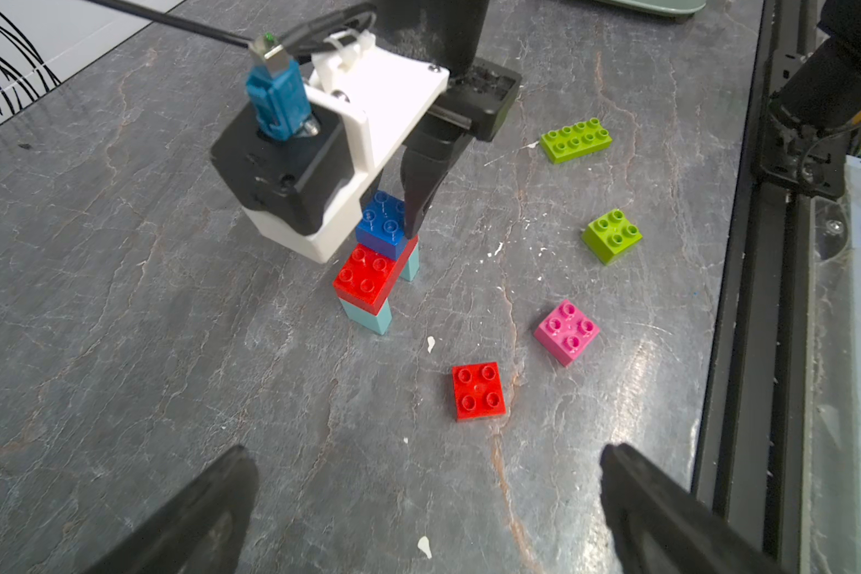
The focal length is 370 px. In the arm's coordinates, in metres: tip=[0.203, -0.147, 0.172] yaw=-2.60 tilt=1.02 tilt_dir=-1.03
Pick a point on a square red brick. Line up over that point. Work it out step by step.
Square red brick: at (477, 391)
Where the gripper would land: (429, 480)
Gap right in the image ~ 0.032 m
Gap up in the image ~ 0.047 m
Image right, in the arm's axes = (cos(yaw), sin(yaw)) = (cos(-2.60), sin(-2.60)) = (-0.857, -0.516)
Image up, in the arm's axes = (-sin(yaw), cos(yaw)) = (0.516, -0.857)
Move = gap right * image right + gap up * image up = 0.032 * (-0.857, -0.516) + 0.047 * (0.516, -0.857) = (-0.003, -0.057) m
Goal = tip + move = (0.203, -0.147) + (-0.003, -0.057) = (0.200, -0.204) m
Distance to move = sqrt((-0.003)**2 + (-0.057)**2) = 0.057 m
Lined up to begin with (within 0.02 m)? 0.057 >= 0.02, so no
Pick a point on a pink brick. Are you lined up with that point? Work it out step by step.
Pink brick: at (566, 330)
Where the gripper would land: (429, 480)
Gap right in the image ~ 0.099 m
Gap up in the image ~ 0.086 m
Image right, in the arm's axes = (cos(yaw), sin(yaw)) = (cos(-2.60), sin(-2.60)) = (-0.857, -0.516)
Image up, in the arm's axes = (-sin(yaw), cos(yaw)) = (0.516, -0.857)
Move = gap right * image right + gap up * image up = 0.099 * (-0.857, -0.516) + 0.086 * (0.516, -0.857) = (-0.040, -0.125) m
Goal = tip + move = (0.203, -0.147) + (-0.040, -0.125) = (0.163, -0.272) m
Distance to move = sqrt((-0.040)**2 + (-0.125)**2) = 0.131 m
Lined up (within 0.02 m)? 0.131 >= 0.02, so no
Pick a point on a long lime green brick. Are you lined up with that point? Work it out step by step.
Long lime green brick: at (577, 139)
Where the gripper would land: (429, 480)
Gap right in the image ~ 0.148 m
Gap up in the image ~ 0.273 m
Image right, in the arm's axes = (cos(yaw), sin(yaw)) = (cos(-2.60), sin(-2.60)) = (-0.857, -0.516)
Image up, in the arm's axes = (-sin(yaw), cos(yaw)) = (0.516, -0.857)
Move = gap right * image right + gap up * image up = 0.148 * (-0.857, -0.516) + 0.273 * (0.516, -0.857) = (0.014, -0.310) m
Goal = tip + move = (0.203, -0.147) + (0.014, -0.310) = (0.217, -0.457) m
Distance to move = sqrt(0.014**2 + (-0.310)**2) = 0.310 m
Lined up (within 0.02 m)? 0.310 >= 0.02, so no
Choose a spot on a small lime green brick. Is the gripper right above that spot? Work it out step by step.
Small lime green brick: at (612, 235)
Where the gripper would land: (429, 480)
Gap right in the image ~ 0.149 m
Gap up in the image ~ 0.159 m
Image right, in the arm's axes = (cos(yaw), sin(yaw)) = (cos(-2.60), sin(-2.60)) = (-0.857, -0.516)
Image up, in the arm's axes = (-sin(yaw), cos(yaw)) = (0.516, -0.857)
Move = gap right * image right + gap up * image up = 0.149 * (-0.857, -0.516) + 0.159 * (0.516, -0.857) = (-0.046, -0.213) m
Goal = tip + move = (0.203, -0.147) + (-0.046, -0.213) = (0.157, -0.360) m
Distance to move = sqrt((-0.046)**2 + (-0.213)**2) = 0.218 m
Lined up (within 0.02 m)? 0.218 >= 0.02, so no
